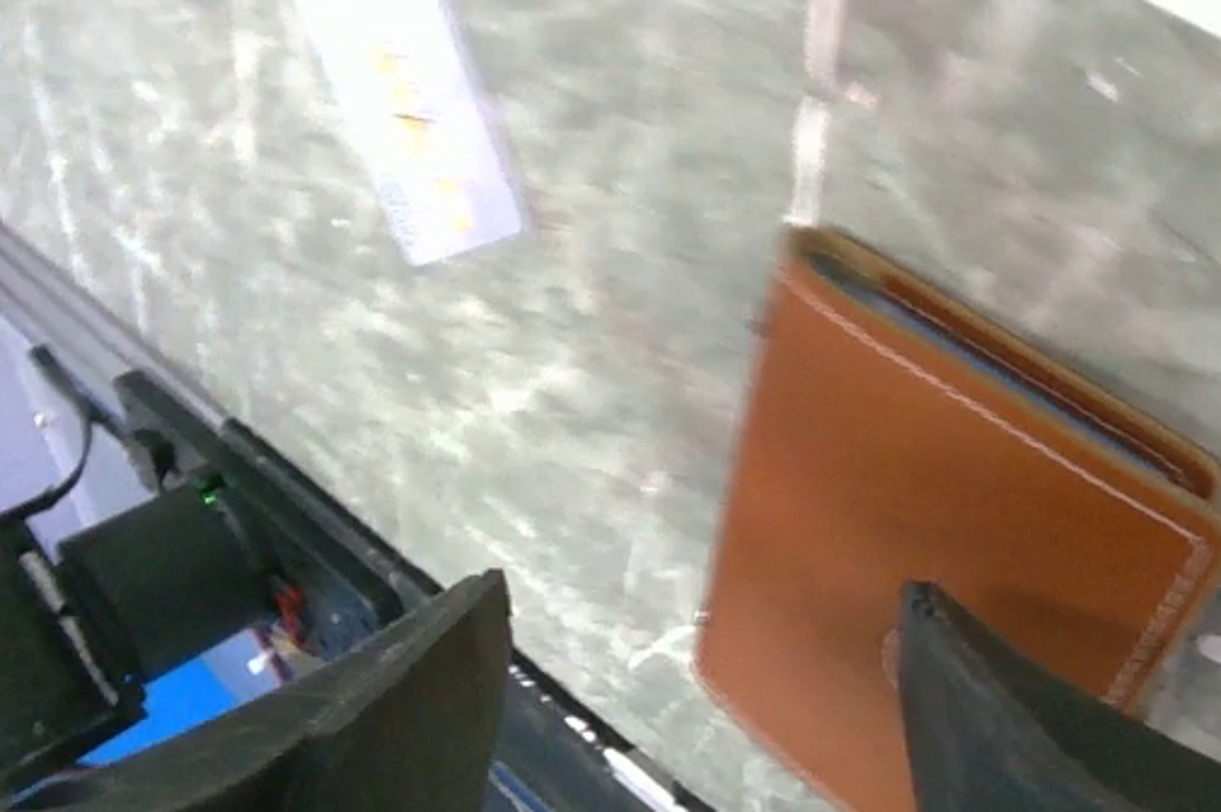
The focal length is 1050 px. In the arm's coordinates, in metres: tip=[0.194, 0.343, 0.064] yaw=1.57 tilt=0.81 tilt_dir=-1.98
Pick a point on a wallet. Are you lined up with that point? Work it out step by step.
Wallet: at (941, 462)
Where the gripper would land, going straight down: (845, 498)
Offset right in the image ≈ 0.017 m
Offset up in the image ≈ 0.014 m
Image right, in the arm's axes = (cos(yaw), sin(yaw)) = (cos(1.57), sin(1.57)) = (0.001, 1.000)
Image up, in the arm's axes = (-sin(yaw), cos(yaw)) = (-1.000, 0.001)
Move = offset right * image right + offset up * image up = 0.017 * (0.001, 1.000) + 0.014 * (-1.000, 0.001) = (-0.014, 0.017) m
Target = tip + move = (0.194, 0.343) + (-0.014, 0.017) = (0.180, 0.360) m
Length of the move = sqrt((-0.014)^2 + 0.017^2) = 0.022 m
Lined up (within 0.02 m)? 0.022 >= 0.02, so no
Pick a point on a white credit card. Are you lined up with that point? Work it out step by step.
White credit card: at (414, 165)
Where the gripper would land, going straight down: (845, 498)
Offset right in the image ≈ -0.134 m
Offset up in the image ≈ 0.024 m
Image right, in the arm's axes = (cos(yaw), sin(yaw)) = (cos(1.57), sin(1.57)) = (0.001, 1.000)
Image up, in the arm's axes = (-sin(yaw), cos(yaw)) = (-1.000, 0.001)
Move = offset right * image right + offset up * image up = -0.134 * (0.001, 1.000) + 0.024 * (-1.000, 0.001) = (-0.024, -0.134) m
Target = tip + move = (0.194, 0.343) + (-0.024, -0.134) = (0.170, 0.209) m
Length of the move = sqrt((-0.024)^2 + (-0.134)^2) = 0.136 m
Lined up (within 0.02 m)? 0.136 >= 0.02, so no
